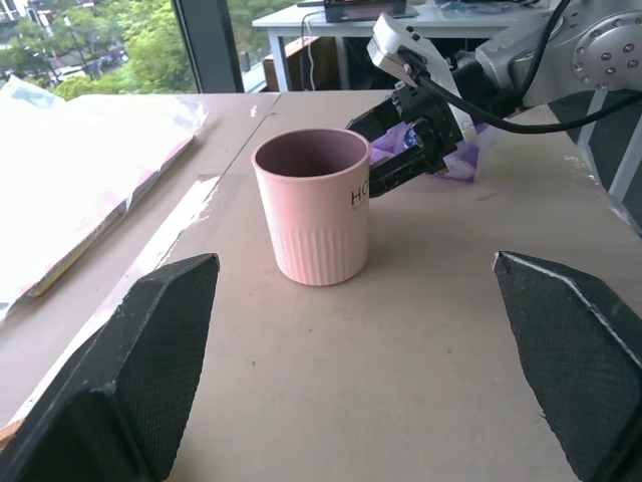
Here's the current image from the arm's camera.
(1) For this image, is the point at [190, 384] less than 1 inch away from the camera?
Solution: nope
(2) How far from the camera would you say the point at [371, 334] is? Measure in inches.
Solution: around 10.4 inches
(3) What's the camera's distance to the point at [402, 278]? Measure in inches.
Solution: around 11.8 inches
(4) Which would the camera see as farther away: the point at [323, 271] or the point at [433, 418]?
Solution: the point at [323, 271]
